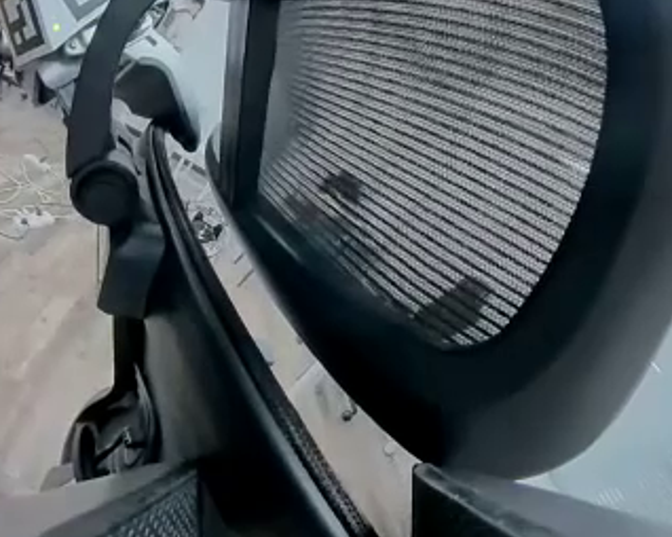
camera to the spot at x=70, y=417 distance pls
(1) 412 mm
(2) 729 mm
2

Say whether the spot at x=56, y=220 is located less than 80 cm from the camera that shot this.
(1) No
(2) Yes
1

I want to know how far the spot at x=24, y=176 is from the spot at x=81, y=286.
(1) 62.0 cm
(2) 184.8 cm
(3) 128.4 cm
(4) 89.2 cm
4

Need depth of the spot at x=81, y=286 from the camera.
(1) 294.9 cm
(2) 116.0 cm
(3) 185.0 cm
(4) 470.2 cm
2

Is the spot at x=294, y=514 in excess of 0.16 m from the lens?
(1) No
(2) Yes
1

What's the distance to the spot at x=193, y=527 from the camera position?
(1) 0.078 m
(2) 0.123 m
1

